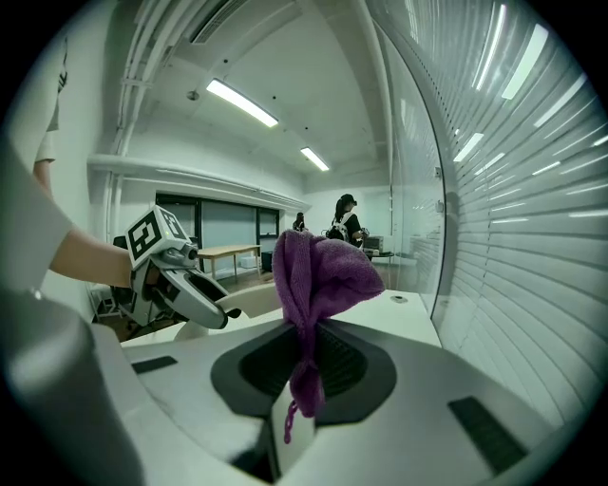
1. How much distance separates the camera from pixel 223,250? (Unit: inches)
Pixel 223,250 sits about 88.3 in away.
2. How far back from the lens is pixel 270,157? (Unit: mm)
Roughly 3639 mm.
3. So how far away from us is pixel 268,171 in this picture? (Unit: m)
About 3.639 m from the camera.
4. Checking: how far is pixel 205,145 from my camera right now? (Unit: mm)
Pixel 205,145 sits about 2155 mm away.
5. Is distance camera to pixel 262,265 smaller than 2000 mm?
nope
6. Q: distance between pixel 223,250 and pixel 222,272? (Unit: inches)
I get 41.7 in.
